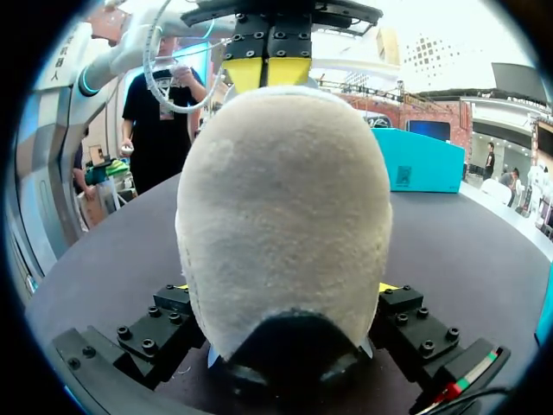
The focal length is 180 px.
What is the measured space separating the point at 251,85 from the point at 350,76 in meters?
5.29

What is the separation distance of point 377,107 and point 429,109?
2.27 meters

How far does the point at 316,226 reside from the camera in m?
0.05

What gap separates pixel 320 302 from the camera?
0.149 ft

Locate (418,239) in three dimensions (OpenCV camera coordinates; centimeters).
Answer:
(16.7, 3.4, 18.9)

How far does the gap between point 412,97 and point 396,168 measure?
615.9 centimetres

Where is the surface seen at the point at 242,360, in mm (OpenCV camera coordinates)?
(-15, 47, 43)

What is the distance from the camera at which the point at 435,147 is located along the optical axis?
31.8cm

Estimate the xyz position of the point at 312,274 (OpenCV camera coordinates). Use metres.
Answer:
(0.006, 0.016, 0.045)

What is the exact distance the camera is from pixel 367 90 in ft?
12.52

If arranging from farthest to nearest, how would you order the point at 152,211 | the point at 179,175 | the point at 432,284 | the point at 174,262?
1. the point at 179,175
2. the point at 152,211
3. the point at 174,262
4. the point at 432,284

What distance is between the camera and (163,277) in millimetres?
135

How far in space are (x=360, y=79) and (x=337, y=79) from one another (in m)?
0.69

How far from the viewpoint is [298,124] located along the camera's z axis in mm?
43

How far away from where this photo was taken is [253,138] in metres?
0.04

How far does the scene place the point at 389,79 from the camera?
3661 mm

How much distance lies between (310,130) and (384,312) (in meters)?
0.08

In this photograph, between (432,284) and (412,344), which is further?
(432,284)

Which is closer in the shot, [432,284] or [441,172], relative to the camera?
[432,284]

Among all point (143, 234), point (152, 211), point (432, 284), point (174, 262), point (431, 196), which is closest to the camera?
point (432, 284)

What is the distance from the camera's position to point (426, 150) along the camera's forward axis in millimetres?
322

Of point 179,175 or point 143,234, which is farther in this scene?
point 179,175

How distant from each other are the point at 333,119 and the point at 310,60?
54 mm
